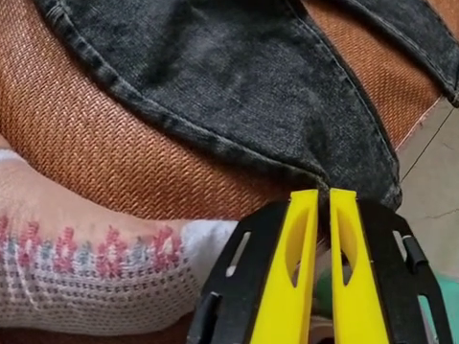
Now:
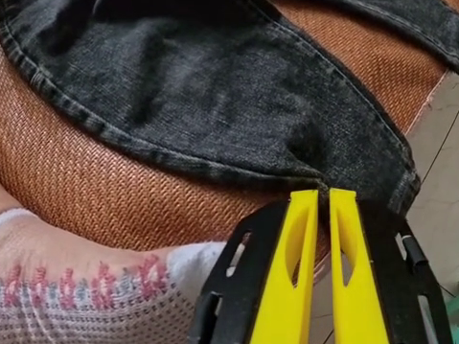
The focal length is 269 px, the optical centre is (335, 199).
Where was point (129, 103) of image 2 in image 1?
[146, 62]
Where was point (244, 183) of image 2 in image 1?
[248, 164]
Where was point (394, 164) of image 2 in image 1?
[384, 175]
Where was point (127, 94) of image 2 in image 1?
[146, 52]
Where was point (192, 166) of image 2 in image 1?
[200, 137]
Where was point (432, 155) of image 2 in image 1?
[404, 172]
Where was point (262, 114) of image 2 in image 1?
[275, 101]
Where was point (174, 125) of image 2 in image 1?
[188, 93]
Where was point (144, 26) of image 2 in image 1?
out of view
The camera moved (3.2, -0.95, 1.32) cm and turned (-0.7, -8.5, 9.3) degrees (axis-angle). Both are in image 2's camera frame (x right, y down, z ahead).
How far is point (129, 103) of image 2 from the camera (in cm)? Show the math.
In image 1: (146, 62)
Lens distortion: too large to triangulate
Depth by eye ≈ 18.2 cm
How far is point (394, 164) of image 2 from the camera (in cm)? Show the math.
In image 1: (384, 175)
Lens distortion: small
With the camera's turn undone = (384, 175) rotated by (0.7, 8.5, -9.3) degrees = (422, 159)
Parallax in x = 422 - 394 = 28 px
Pixels from centre = 422 - 335 = 87 px
Depth = (focal length · move right - pixels from centre · move ahead) / parallax = (269 · 3.2 - 87 · 1.32) / 28 = (860.8 - 114.84) / 28 = 745.96 / 28 = 26.6 cm
